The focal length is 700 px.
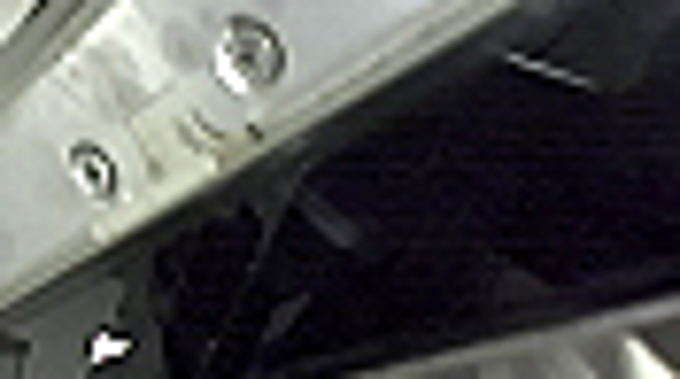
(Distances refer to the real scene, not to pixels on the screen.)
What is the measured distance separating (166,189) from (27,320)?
6.9 cm

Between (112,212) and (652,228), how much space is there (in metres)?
0.111

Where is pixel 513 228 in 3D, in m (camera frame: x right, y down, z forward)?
(0.026, 0.006, 0.106)

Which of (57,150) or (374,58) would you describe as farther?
(57,150)

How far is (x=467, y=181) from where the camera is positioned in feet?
0.354

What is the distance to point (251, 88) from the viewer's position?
0.128 meters

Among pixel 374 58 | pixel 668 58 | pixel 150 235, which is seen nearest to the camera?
pixel 668 58

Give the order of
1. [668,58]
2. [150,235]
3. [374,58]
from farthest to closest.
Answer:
[150,235] → [374,58] → [668,58]

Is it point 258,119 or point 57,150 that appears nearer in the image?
point 258,119

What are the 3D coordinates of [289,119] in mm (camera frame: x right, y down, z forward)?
(-9, -12, 124)

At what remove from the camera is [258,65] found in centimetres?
12.6

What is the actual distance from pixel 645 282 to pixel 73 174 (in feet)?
0.396

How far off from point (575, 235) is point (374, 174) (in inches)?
1.32

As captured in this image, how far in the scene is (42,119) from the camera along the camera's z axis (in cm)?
15.7

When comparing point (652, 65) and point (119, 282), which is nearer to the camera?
point (652, 65)

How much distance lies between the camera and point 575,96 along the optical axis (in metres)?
0.096

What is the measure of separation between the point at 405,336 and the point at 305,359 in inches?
0.98

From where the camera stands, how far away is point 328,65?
0.118 metres

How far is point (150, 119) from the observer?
144 mm

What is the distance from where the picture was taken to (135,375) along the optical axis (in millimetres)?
168

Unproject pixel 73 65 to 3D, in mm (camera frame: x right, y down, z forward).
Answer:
(-57, -26, 150)

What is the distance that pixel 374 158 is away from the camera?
11.6cm

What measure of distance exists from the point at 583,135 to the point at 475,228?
22 mm
